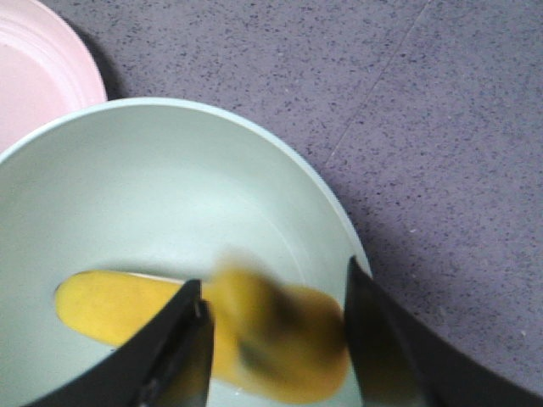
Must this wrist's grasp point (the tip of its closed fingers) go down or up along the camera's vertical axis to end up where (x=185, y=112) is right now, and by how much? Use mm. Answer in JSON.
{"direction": "up", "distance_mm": 68}

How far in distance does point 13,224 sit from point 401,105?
0.853 feet

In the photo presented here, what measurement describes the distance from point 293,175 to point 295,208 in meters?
0.02

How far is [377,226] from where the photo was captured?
0.30m

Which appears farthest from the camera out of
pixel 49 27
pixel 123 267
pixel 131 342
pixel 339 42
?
pixel 339 42

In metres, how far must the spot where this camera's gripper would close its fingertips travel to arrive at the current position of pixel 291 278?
0.11

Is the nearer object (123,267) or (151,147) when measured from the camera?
(151,147)

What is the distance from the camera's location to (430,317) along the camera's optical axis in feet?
0.95

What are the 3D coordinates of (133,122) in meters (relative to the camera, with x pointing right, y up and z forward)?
(-0.061, 0.032, 0.188)

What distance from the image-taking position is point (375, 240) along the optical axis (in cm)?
29.4

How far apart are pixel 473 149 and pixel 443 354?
279 mm

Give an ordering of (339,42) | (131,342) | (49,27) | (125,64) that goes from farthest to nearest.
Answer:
(339,42) → (125,64) → (49,27) → (131,342)

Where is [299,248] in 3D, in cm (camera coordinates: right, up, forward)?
(1.6, -2.8, 21.7)

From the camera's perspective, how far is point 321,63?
31.0 centimetres

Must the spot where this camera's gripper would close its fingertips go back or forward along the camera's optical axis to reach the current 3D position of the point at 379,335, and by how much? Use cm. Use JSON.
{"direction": "back", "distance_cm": 2.9}

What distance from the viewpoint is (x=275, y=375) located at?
0.369 ft

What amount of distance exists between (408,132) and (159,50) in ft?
0.62

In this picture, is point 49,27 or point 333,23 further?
point 333,23

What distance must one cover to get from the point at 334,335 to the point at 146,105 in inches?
4.84

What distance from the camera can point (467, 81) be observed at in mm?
326

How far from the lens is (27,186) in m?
0.18

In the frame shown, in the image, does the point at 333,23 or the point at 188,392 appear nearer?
the point at 188,392

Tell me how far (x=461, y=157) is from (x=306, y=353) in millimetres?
252

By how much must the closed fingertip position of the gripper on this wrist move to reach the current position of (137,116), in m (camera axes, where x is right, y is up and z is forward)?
(-0.061, 0.066, 0.069)

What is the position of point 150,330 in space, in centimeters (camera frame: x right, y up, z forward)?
(-2.4, -2.8, 8.6)

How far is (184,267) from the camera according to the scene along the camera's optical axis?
23.7cm

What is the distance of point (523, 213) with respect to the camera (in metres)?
0.31
